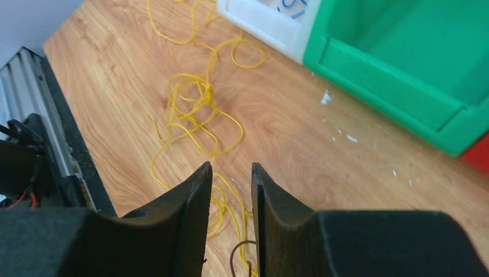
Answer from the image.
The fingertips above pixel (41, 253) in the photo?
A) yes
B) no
A
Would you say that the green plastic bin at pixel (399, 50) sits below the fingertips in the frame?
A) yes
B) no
B
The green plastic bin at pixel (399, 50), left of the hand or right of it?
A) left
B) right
B
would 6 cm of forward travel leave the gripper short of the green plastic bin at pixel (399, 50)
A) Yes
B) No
A
